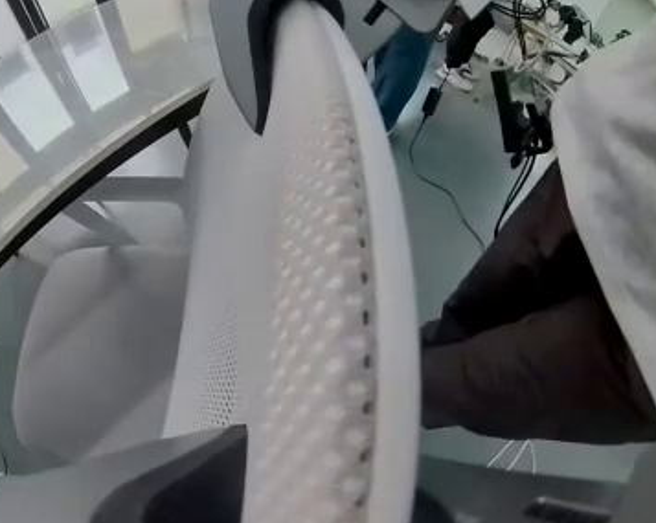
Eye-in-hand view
Estimate depth: the surface at (403, 175). [metres] Answer: 1.349 m
Let me know the depth of the surface at (447, 70). [metres] Answer: 1.913 m
How far back from the lens is the surface at (13, 239)? [metres] Answer: 0.157 m
Measure how far the surface at (135, 87) and the surface at (425, 219) are from each other. [metres] Answer: 1.181 m
Let me know whether the surface at (425, 219) is farther from the camera than 0.8 m. Answer: yes
How much farther off is the surface at (43, 255) than the surface at (135, 87)? [metres] Answer: 0.544 m
